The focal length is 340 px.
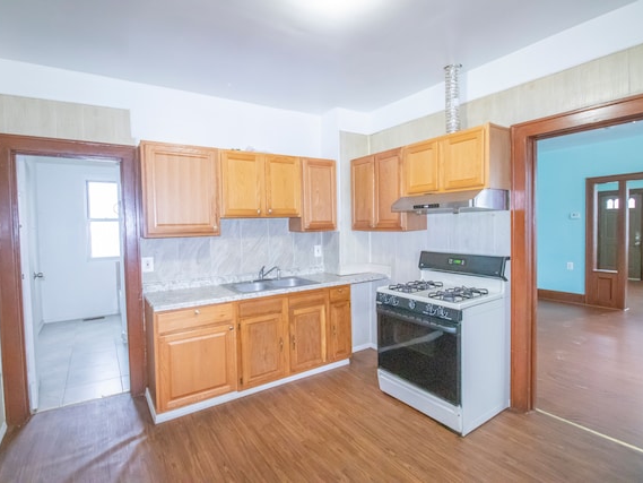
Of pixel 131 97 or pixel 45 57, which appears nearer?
pixel 45 57

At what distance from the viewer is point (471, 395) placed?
7.85 ft

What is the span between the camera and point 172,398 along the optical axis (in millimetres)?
2511

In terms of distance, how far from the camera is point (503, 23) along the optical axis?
2.20 m

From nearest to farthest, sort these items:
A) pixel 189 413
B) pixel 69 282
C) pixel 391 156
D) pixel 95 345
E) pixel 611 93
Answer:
pixel 611 93, pixel 189 413, pixel 391 156, pixel 95 345, pixel 69 282

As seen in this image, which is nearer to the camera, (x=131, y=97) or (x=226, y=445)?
(x=226, y=445)

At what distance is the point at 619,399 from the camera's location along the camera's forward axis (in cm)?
278

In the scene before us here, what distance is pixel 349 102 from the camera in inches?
140

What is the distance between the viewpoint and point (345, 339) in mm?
3446

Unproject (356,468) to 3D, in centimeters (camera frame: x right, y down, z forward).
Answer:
(21, 138, 205)

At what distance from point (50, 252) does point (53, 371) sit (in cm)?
250

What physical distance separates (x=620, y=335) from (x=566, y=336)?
2.16 ft

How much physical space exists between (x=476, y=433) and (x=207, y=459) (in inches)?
71.5

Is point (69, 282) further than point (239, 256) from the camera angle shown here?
Yes

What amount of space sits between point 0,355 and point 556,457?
3.85 m

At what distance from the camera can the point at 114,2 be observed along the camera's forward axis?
6.01 ft

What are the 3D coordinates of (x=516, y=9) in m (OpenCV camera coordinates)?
(1.17, -1.39, 2.06)

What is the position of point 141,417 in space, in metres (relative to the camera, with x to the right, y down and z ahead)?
(-1.40, 1.37, 2.57)

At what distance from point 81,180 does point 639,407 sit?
23.4 feet

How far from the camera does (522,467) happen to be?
2042mm

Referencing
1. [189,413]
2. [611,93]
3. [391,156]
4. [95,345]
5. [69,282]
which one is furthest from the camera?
[69,282]

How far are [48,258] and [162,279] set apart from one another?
350cm

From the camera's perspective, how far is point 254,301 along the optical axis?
2.82m
